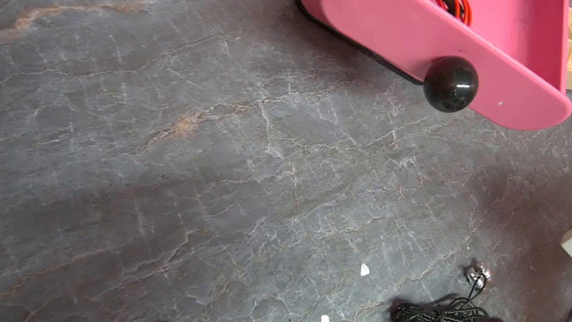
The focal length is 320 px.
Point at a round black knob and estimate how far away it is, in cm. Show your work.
Location: (452, 78)
Edge pixels: (423, 84), (477, 84)
Size in the image = 477 - 423 = 54 px
Physical size ≈ 2.9 cm
Depth = focal length * physical size / size in the image = 320 * 2.9 / 54 = 17.2 cm
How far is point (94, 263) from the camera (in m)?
0.173
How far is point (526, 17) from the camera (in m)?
0.255
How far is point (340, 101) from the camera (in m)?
0.306
